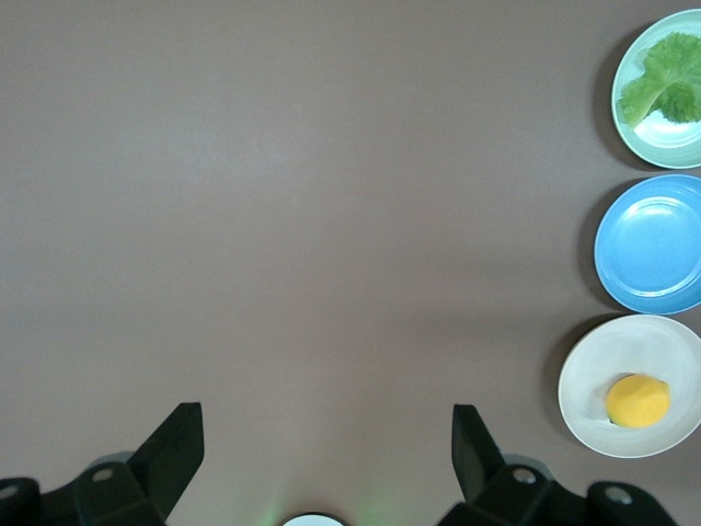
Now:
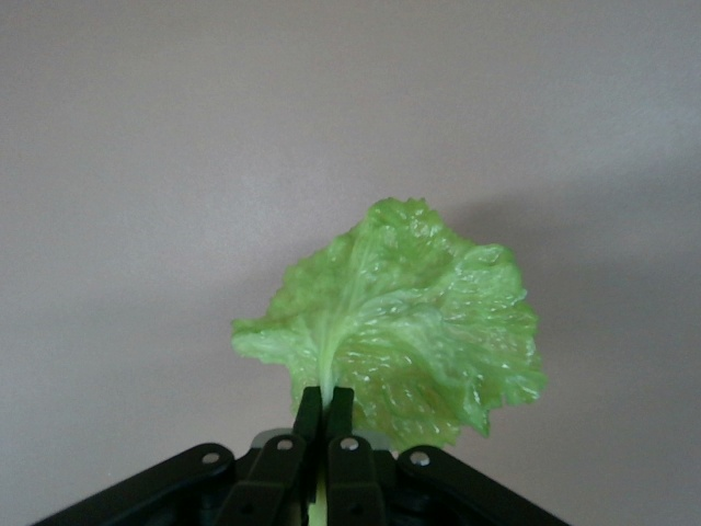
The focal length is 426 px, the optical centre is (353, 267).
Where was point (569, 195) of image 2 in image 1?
[466, 161]
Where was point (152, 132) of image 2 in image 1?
[246, 64]
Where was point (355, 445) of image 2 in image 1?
on the gripper
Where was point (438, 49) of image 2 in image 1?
[419, 67]
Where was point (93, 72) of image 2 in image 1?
[217, 18]
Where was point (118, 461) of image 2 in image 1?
[167, 265]
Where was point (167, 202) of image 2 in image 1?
[244, 109]
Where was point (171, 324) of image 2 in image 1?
[227, 184]
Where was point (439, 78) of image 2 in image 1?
[416, 82]
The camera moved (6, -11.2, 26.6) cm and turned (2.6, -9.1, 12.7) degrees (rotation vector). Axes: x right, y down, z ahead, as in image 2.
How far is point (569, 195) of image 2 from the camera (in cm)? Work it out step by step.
Same point in image 1: (466, 161)
Lens distortion: small
With the camera's turn undone = (466, 161) rotated by (-2.6, 9.1, -12.7) degrees = (514, 146)
Parallax in x = 514 − 569 = -55 px
Pixels from centre = 514 − 353 = 161 px
Depth = (focal length × move right − pixels from centre × move ahead) / parallax = (426 × 6 − 161 × 26.6) / (-55) = (2556 − 4282.6) / (-55) = -1726.6 / (-55) = 31.4 cm
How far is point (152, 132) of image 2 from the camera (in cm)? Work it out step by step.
Same point in image 1: (246, 64)
Lens distortion: small
With the camera's turn undone = (246, 64) rotated by (-2.6, 9.1, -12.7) degrees = (279, 113)
Parallax in x = 279 − 152 = 127 px
Pixels from centre = 279 − 353 = -74 px
Depth = (focal length × move right − pixels from centre × move ahead) / parallax = (426 × 6 − (-74) × 26.6) / 127 = (2556 − (-1968.4)) / 127 = 4524.4 / 127 = 35.6 cm
